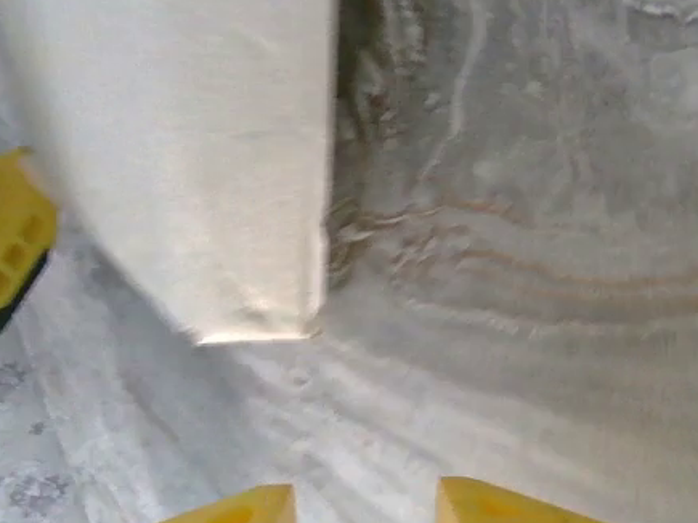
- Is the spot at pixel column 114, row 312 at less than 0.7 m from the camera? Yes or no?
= yes
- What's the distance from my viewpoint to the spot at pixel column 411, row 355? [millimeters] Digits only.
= 126
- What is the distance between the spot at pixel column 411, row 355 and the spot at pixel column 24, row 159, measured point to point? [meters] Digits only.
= 0.173
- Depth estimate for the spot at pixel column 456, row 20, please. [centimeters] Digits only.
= 9.4
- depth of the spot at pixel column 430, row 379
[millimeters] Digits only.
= 123
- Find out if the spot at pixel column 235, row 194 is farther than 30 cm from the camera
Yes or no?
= no
